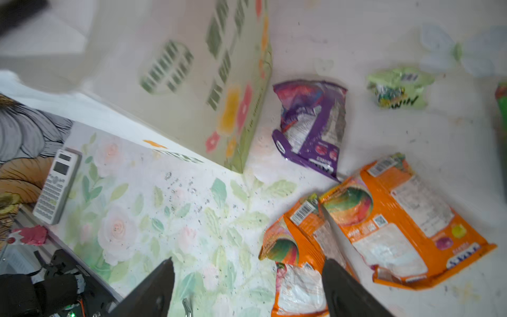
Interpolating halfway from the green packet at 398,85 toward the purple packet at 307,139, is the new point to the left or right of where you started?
left
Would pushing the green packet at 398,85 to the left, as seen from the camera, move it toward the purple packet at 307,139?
yes
